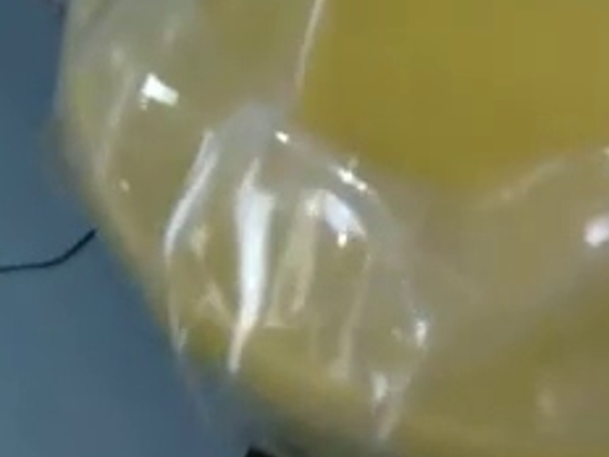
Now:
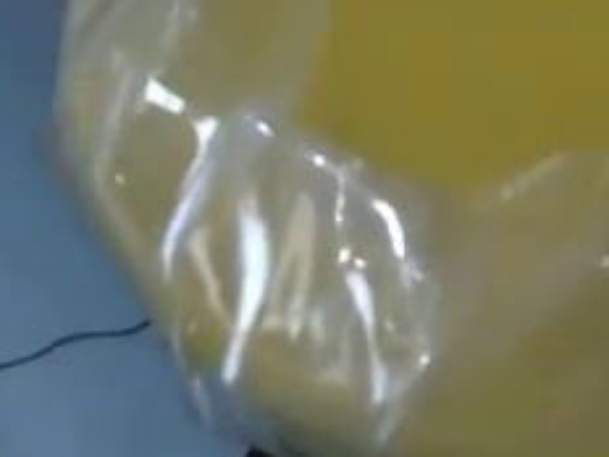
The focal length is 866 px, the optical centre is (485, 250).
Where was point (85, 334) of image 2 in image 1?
[6, 270]
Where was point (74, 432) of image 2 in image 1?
out of view
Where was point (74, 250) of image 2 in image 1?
[5, 191]
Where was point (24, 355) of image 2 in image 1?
out of view
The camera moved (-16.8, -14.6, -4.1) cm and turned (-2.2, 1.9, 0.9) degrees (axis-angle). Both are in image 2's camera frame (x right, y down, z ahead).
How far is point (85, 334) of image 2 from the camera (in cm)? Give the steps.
Same point in image 1: (6, 270)
Lens distortion: small
Corrected for the turn = (6, 270) rotated by (2.2, -1.9, -0.9) degrees = (-32, 245)
Shift in x = -32 - 85 = -117 px
Pixels from centre = -32 - 485 = -517 px
Depth = (focal length · move right - pixels from centre · move ahead) / shift = (866 · (-16.8) - (-517) · (-4.1)) / (-117) = (-14548.8 - 2119.7) / (-117) = -16668.5 / (-117) = 142.5 cm
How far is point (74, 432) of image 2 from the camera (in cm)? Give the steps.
Same point in image 1: out of view, so can't triangulate
Depth ≈ 133.5 cm
